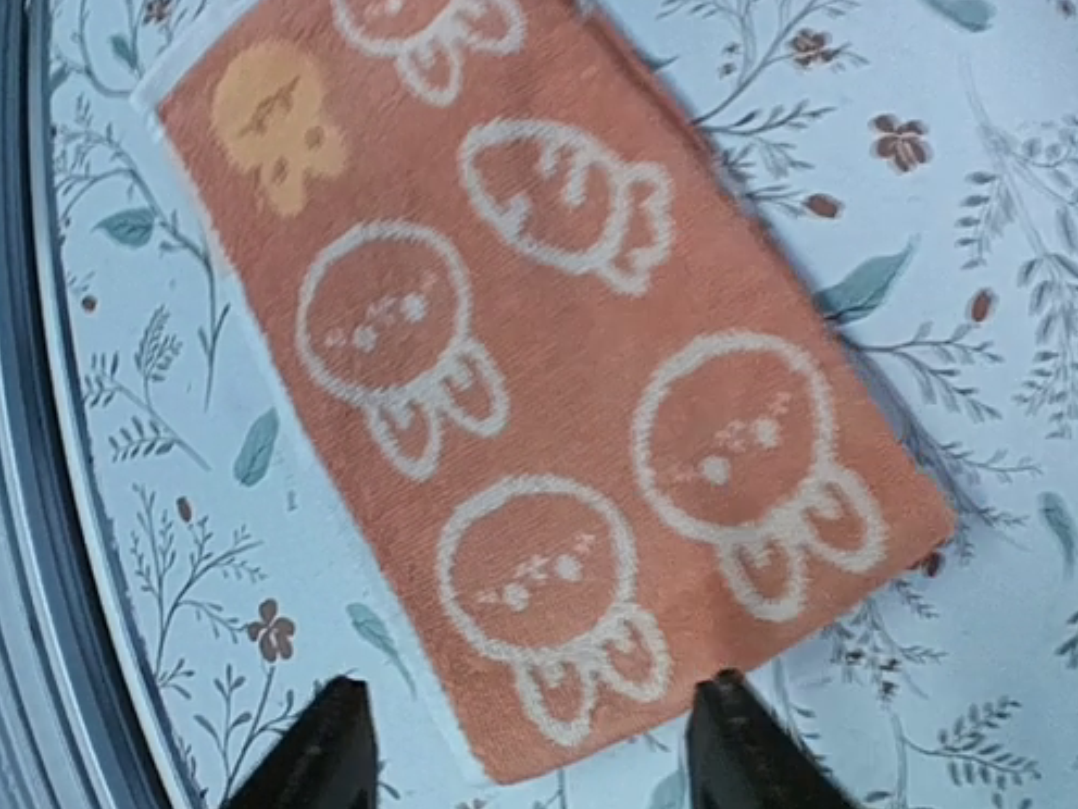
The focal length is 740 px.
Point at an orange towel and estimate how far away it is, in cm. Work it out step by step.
Location: (613, 464)
Opposite edges: (319, 453), (715, 189)
Apparent span = sqrt((715 - 319)**2 + (453 - 189)**2) = 476 px
Real span ~ 12.1 cm
Depth = focal length * real span / apparent span = 740 * 12.1 / 476 = 18.8 cm
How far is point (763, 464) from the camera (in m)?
0.160
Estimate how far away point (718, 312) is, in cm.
16.8
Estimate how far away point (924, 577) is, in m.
0.159
